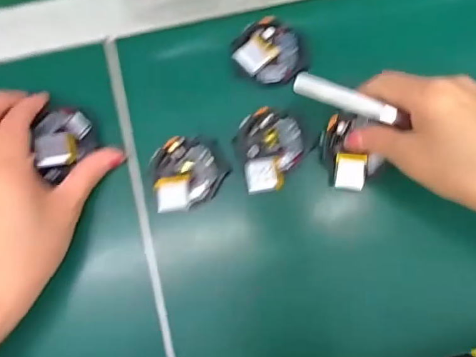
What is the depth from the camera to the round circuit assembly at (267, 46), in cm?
31.2
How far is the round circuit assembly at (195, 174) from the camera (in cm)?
29.9
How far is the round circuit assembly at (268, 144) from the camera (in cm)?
30.5
